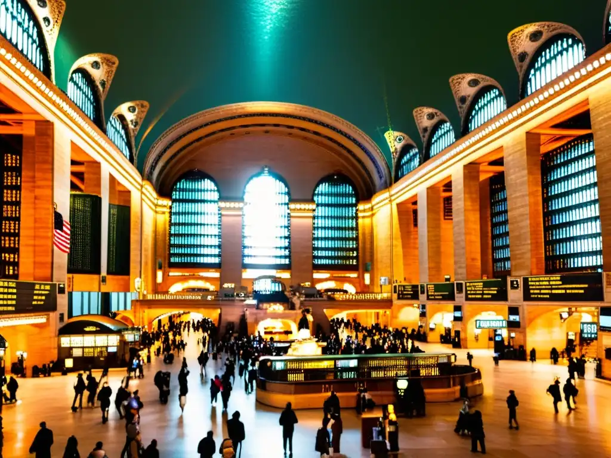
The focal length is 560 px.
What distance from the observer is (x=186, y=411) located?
14.5m

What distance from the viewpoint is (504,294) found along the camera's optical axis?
90.6 ft

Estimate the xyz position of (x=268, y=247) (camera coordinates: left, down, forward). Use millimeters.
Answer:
(3636, 1775, 54594)

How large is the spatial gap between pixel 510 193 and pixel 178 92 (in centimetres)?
2212

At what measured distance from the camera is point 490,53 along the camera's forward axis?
28531 mm

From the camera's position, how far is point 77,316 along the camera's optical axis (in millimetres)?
24594

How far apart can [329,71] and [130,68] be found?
1248 centimetres

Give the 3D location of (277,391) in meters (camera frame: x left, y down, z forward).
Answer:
(0.78, 4.50, 15.50)

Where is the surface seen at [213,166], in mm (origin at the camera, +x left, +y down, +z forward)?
(8794, -6005, 53406)

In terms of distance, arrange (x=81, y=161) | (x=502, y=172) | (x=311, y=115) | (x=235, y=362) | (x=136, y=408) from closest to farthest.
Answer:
(x=136, y=408)
(x=235, y=362)
(x=81, y=161)
(x=502, y=172)
(x=311, y=115)

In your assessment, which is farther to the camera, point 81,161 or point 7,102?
point 81,161

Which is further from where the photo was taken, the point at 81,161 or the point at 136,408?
the point at 81,161

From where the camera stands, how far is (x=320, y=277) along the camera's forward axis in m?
54.8

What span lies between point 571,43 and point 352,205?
106ft

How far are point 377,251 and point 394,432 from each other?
39.4 metres

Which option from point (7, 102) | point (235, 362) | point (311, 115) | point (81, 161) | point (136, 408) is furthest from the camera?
point (311, 115)

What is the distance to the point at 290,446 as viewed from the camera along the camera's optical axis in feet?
34.1

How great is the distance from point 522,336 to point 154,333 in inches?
944

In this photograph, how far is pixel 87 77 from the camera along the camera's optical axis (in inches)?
1165

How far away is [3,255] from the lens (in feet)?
101

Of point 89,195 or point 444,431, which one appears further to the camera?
point 89,195

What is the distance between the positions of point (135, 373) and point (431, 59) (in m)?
22.6

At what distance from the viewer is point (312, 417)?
1402 cm
